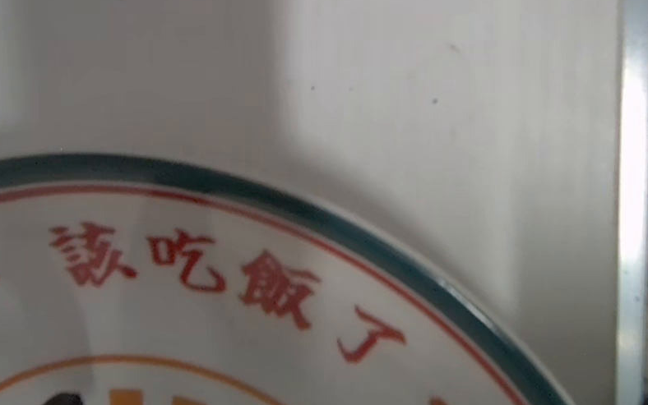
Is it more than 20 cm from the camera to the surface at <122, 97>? No
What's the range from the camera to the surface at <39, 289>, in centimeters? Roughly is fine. 11 cm
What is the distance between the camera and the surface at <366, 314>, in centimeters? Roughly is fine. 10 cm
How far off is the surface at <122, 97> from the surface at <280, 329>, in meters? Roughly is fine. 0.05 m
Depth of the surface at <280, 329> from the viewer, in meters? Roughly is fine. 0.10 m
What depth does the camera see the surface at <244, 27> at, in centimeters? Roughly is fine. 10 cm
